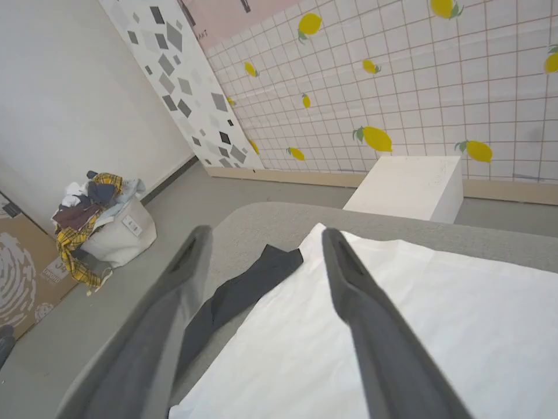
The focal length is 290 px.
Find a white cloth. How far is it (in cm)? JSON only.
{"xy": [522, 327], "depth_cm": 22.0}
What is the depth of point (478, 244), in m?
0.309
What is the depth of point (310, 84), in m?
0.894
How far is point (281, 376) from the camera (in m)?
0.274
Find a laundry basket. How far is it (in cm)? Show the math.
Pixel: (121, 239)
Edge pixels: (98, 260), (149, 214)
Size in pixels = √((149 - 98)² + (260 - 214)²) = 69 px
Physical size ≈ 33.5 cm
Distance = focal length × physical size / size in pixels = 290 × 33.5 / 69 = 140.8 cm
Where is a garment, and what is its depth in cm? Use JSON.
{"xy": [240, 291], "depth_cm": 39.3}
